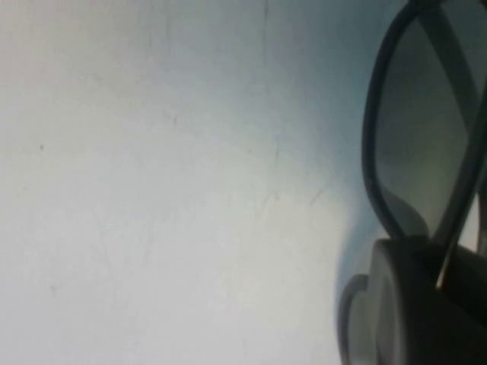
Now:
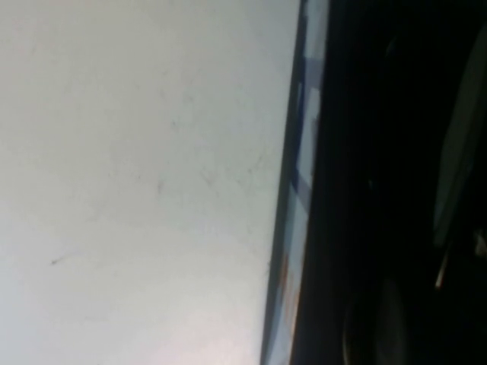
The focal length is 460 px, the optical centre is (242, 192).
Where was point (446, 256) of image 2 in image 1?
on the gripper
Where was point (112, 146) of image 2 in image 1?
out of view
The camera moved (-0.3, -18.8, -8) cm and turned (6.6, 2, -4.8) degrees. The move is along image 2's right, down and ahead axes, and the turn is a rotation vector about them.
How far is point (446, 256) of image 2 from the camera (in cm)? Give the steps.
In image 1: it moves with the camera, so can't triangulate
Estimated depth ≈ 10.6 cm
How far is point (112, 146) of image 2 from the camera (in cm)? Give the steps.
In image 1: out of view, so can't triangulate
Estimated depth ≈ 14.6 cm
